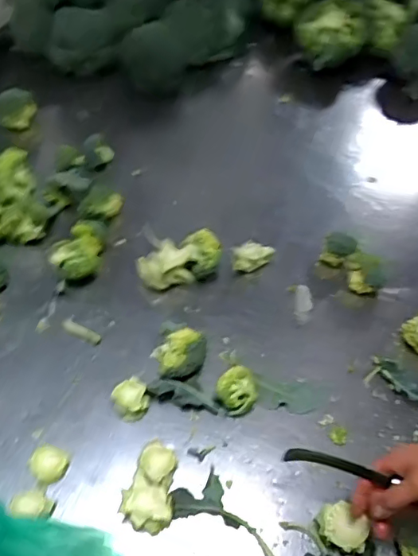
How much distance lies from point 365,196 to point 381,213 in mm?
50

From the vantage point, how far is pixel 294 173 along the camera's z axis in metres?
0.90

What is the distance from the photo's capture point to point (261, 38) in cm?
115.3

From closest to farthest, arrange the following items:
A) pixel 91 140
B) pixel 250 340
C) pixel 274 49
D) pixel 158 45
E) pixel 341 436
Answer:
pixel 341 436 < pixel 250 340 < pixel 91 140 < pixel 158 45 < pixel 274 49

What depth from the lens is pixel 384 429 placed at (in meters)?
0.65

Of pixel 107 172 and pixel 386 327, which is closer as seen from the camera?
pixel 386 327

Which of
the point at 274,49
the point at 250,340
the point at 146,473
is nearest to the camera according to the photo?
the point at 146,473

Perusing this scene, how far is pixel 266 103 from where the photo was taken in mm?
1063

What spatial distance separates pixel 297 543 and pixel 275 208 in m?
0.52

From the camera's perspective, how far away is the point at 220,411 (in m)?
0.65

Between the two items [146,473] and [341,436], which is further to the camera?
[341,436]

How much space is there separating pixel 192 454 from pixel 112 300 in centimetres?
25.2

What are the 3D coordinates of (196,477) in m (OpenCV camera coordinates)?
(-0.015, 0.245, 0.609)

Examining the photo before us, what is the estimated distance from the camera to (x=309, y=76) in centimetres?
110.4

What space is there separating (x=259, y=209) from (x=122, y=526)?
536 mm

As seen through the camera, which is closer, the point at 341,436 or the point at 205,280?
the point at 341,436

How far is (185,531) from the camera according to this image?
56.3 centimetres

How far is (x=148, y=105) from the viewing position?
3.471 feet

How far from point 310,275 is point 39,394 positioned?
1.403 feet

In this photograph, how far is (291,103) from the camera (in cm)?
105.4

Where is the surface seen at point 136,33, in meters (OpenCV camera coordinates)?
(-0.132, -0.429, 0.998)

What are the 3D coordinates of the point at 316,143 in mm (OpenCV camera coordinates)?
(186, -228, 967)

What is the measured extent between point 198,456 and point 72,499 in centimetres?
15.9
